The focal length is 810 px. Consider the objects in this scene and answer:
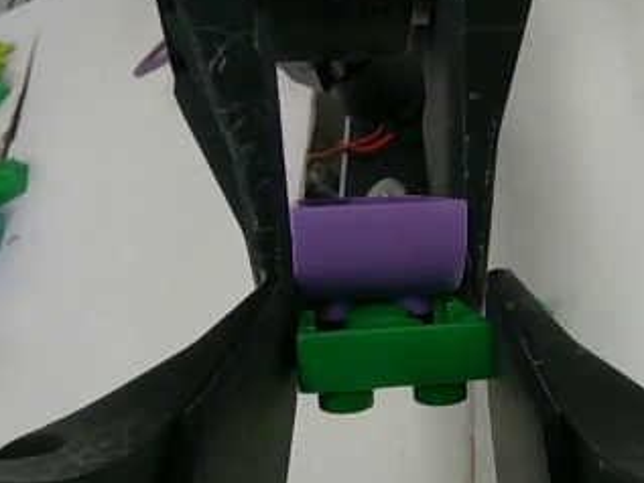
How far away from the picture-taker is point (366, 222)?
0.147m

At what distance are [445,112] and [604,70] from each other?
0.338m

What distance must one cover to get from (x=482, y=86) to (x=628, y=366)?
0.893 ft

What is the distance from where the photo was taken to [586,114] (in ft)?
1.496

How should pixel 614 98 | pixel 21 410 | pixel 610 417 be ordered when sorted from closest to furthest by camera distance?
1. pixel 610 417
2. pixel 614 98
3. pixel 21 410

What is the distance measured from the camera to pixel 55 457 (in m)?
0.074

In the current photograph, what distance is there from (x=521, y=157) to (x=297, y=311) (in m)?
0.356

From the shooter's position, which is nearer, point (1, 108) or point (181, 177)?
point (181, 177)

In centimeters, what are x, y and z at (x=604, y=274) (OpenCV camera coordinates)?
(14.8, 1.8, 40.8)

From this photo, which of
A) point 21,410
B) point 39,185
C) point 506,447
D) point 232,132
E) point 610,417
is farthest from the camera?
point 39,185

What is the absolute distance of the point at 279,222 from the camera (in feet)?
0.527

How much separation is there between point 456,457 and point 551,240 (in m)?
0.127

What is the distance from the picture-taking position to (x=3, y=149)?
0.823m

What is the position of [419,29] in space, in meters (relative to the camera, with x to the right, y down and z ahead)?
(0.025, -0.054, 0.202)

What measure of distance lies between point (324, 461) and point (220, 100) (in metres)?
0.338

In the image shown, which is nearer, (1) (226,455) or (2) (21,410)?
(1) (226,455)

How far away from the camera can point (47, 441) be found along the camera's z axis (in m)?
0.080

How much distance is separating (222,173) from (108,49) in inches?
26.83

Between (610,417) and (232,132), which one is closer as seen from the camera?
(610,417)

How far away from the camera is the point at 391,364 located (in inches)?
5.17

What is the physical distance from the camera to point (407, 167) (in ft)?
1.680

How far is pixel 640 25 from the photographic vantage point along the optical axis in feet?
1.511

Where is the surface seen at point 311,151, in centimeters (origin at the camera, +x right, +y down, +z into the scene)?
(-0.6, -6.5, 57.7)
